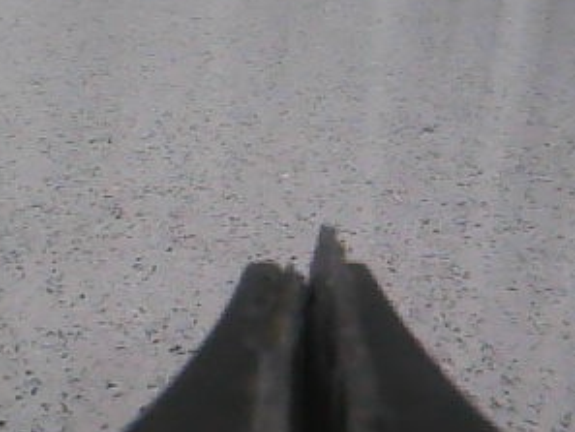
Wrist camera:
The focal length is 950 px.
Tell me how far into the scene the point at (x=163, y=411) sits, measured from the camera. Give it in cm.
8.4
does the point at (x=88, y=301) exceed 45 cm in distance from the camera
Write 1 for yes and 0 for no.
0
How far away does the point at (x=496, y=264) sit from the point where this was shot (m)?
0.323
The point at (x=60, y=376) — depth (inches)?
10.0
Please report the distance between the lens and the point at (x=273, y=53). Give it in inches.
20.0
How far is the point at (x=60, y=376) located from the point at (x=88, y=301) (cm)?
3.5
